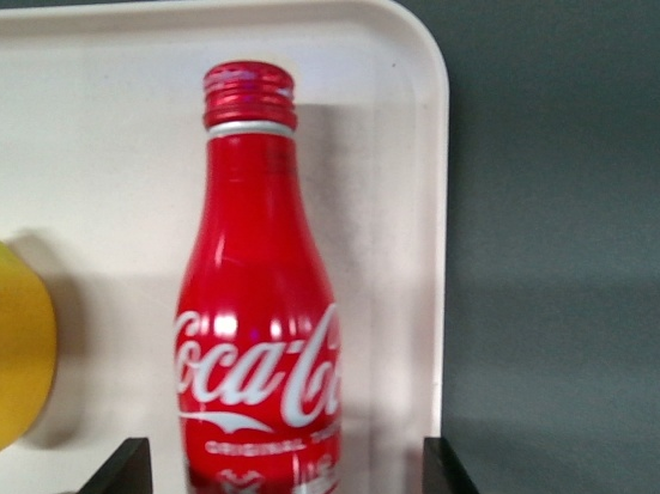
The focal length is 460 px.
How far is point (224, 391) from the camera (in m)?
0.129
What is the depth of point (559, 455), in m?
0.176
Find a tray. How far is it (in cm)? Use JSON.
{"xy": [64, 132], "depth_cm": 18.4}
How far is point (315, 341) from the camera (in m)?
0.134
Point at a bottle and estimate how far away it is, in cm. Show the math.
Pixel: (255, 317)
Edge pixels: (175, 319), (336, 316)
Span in pixels = sqrt((336 - 175)^2 + (319 - 316)^2) = 161 px
Physical span ≈ 4.9 cm
Depth = focal length * physical span / span in pixels = 460 * 4.9 / 161 = 14.0 cm
